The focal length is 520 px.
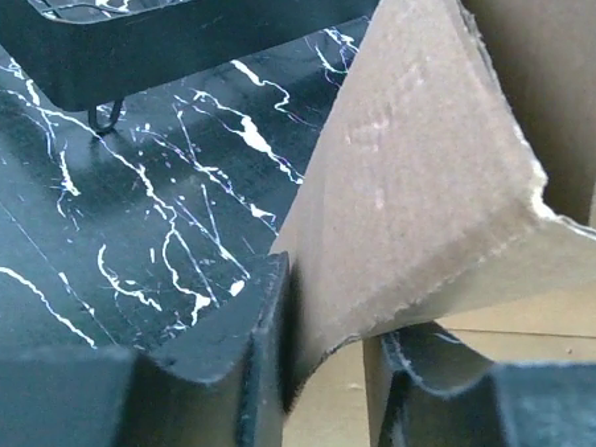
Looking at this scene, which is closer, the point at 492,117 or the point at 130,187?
the point at 492,117

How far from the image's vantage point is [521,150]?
2.37 inches

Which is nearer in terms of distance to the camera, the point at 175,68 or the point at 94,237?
the point at 94,237

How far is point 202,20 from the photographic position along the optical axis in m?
0.254

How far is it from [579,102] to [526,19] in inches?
0.58

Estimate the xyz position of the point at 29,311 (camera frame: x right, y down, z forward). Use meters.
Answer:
(-0.106, 0.035, 0.212)

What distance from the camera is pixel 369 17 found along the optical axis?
388 mm

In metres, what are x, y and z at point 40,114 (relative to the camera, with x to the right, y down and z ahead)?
(-0.131, -0.056, 0.267)

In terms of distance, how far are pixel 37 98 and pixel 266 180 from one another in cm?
12.6

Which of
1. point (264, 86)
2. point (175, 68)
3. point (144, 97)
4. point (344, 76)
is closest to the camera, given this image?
point (175, 68)

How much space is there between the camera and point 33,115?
0.872 ft

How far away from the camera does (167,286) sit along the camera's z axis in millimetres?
232

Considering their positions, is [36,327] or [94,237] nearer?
[36,327]

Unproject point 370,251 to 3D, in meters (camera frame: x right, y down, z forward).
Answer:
(0.012, 0.005, 0.087)

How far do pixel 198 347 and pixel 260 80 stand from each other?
0.270 meters

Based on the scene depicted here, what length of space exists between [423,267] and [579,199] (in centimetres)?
2.4

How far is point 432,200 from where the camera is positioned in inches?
2.90

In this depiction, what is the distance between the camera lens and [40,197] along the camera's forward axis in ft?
0.791

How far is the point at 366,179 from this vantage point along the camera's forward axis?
0.307 feet

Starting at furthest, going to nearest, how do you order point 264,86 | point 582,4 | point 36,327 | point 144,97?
point 264,86
point 144,97
point 36,327
point 582,4

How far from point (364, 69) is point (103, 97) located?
0.182 metres

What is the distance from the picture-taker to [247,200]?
0.271 metres

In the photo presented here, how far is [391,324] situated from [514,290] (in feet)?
0.068
